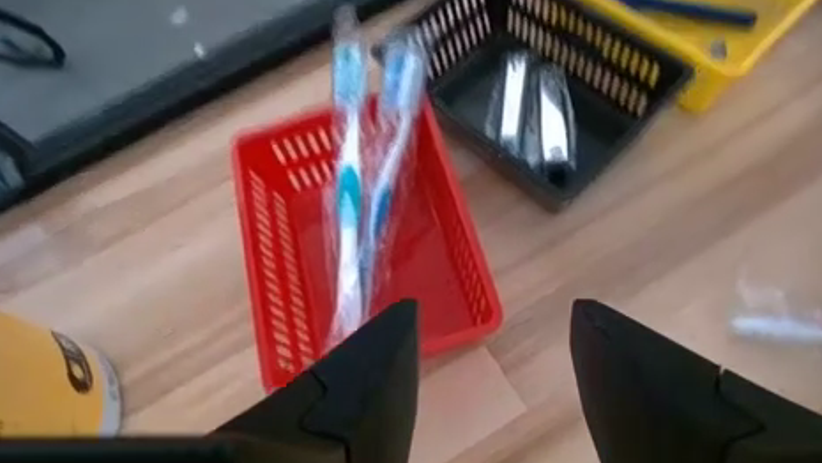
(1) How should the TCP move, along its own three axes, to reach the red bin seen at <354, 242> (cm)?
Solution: 5.9 left, then 5.3 down, then 18.3 forward
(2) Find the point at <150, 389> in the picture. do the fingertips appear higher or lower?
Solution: higher
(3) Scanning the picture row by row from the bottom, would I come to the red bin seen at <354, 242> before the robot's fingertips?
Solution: no
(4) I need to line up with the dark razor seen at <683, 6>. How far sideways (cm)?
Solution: 14.7 right
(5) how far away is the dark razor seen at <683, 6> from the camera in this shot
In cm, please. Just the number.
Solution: 38.0
